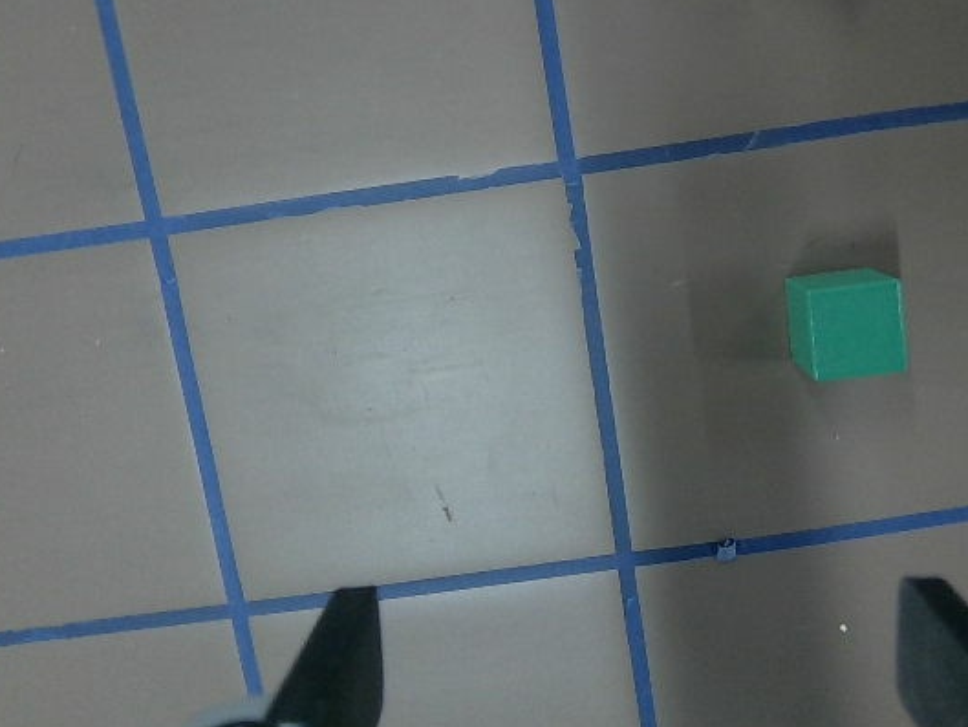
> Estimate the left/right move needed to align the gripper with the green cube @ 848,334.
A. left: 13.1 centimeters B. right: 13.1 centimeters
B
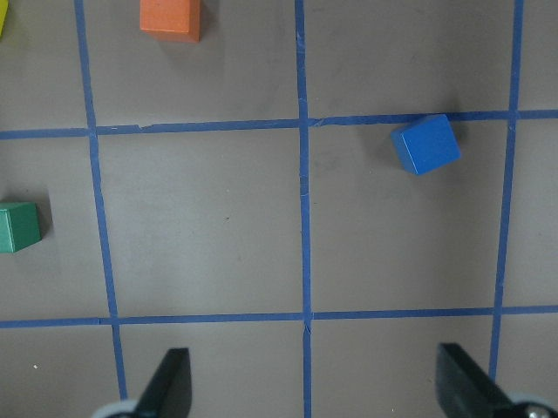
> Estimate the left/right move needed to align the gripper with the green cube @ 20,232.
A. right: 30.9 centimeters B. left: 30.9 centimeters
B
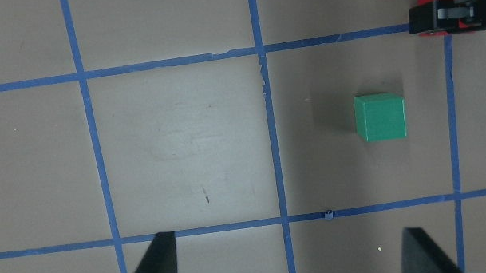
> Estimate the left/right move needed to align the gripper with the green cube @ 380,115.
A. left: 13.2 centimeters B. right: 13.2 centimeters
B
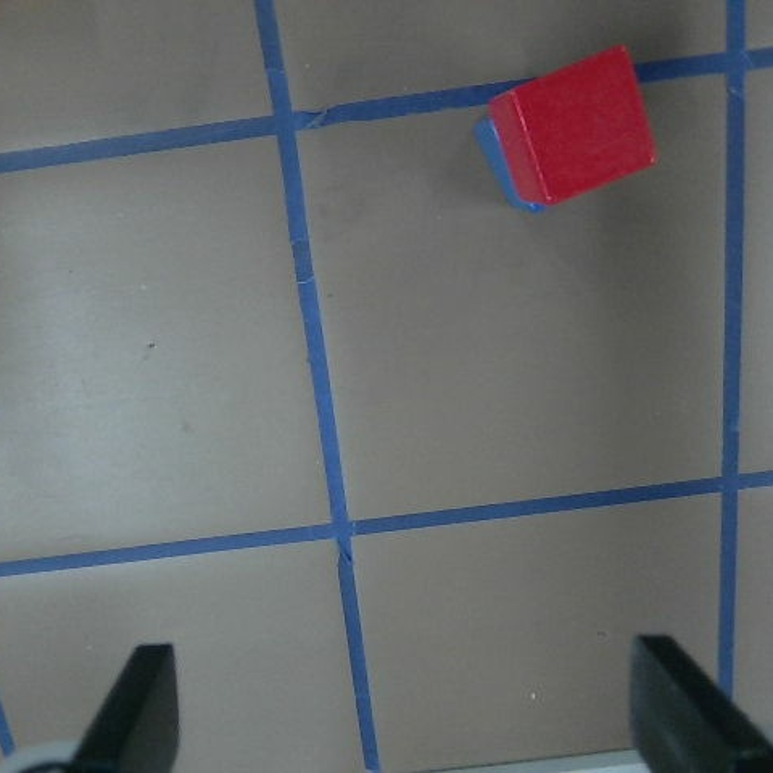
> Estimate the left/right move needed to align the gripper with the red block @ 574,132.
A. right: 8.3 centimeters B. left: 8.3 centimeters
A
